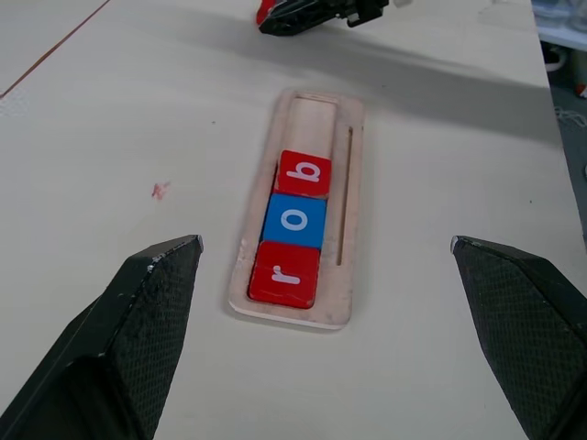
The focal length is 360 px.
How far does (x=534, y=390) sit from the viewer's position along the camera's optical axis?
6.8 cm

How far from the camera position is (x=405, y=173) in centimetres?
22.7

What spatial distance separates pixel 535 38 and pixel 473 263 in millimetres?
355

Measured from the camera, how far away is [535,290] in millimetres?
68

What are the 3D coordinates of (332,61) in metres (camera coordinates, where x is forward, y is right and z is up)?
(0.280, 0.030, 0.123)

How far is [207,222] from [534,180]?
0.211 metres

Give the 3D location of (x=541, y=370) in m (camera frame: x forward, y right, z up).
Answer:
(0.066, 0.046, -0.028)

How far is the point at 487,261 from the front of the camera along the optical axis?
0.275ft

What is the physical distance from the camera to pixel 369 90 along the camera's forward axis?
0.876ft

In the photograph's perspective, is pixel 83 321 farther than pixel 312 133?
No

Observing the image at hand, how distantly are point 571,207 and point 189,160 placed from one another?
0.787 feet

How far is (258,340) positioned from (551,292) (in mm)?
124

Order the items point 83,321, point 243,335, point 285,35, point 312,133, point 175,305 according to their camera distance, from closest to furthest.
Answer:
point 83,321 → point 175,305 → point 243,335 → point 312,133 → point 285,35

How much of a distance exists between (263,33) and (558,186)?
0.243 meters

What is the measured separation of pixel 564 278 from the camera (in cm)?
7.0

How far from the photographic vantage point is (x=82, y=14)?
11.05 inches

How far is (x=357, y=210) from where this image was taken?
0.206 meters

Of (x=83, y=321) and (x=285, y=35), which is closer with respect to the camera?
(x=83, y=321)

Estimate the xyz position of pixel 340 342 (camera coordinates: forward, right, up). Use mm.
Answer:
(169, 22, -57)

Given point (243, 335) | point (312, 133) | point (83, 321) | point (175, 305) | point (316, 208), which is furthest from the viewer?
point (312, 133)

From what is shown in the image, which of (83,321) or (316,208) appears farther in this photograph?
(316,208)

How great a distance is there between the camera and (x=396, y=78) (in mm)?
279

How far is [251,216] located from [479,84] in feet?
0.724
